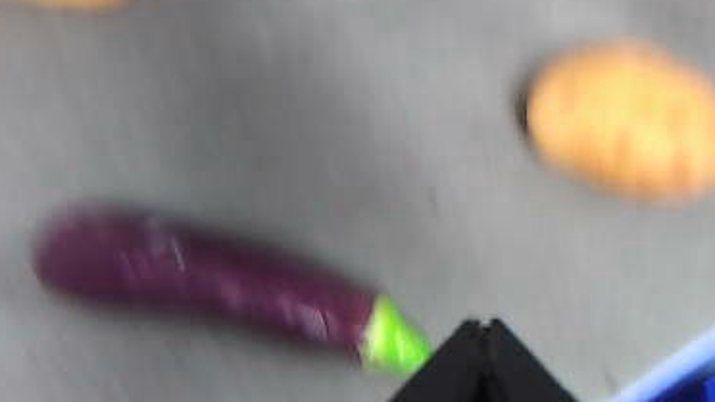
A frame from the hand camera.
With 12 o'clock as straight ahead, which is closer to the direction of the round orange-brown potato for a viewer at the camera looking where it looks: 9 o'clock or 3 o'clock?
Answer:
3 o'clock.
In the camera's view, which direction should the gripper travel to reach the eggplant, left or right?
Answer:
Left.
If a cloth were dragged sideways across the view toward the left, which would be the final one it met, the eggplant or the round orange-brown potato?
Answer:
The eggplant.
